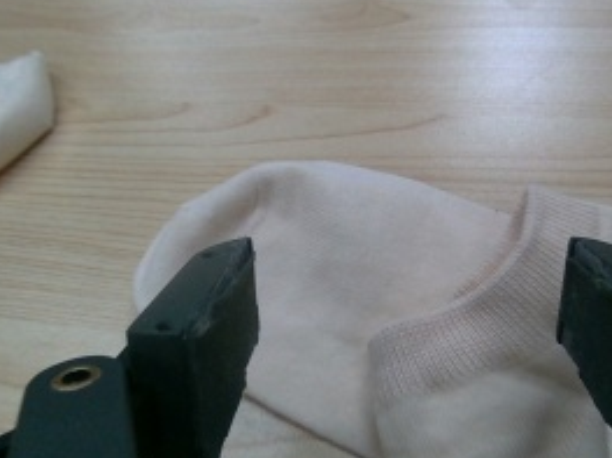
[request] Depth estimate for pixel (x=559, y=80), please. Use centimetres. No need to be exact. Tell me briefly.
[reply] The depth of pixel (x=559, y=80) is 18 cm.
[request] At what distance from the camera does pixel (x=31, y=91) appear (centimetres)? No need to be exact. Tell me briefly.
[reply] Pixel (x=31, y=91) appears at a camera distance of 21 cm.
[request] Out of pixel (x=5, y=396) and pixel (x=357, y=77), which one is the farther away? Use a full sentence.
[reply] Of pixel (x=5, y=396) and pixel (x=357, y=77), the one farther from the camera is pixel (x=357, y=77).
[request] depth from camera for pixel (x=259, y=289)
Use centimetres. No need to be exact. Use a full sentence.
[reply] Relative to the camera, pixel (x=259, y=289) sits at a depth of 15 cm.
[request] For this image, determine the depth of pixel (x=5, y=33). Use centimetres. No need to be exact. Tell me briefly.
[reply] The z-distance from the camera to pixel (x=5, y=33) is 26 cm.
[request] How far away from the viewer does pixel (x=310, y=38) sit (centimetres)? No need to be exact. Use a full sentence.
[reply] The distance between the camera and pixel (x=310, y=38) comes out to 22 cm.
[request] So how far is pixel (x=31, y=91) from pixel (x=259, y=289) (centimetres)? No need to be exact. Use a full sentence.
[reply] The actual distance between pixel (x=31, y=91) and pixel (x=259, y=289) is close to 13 cm.
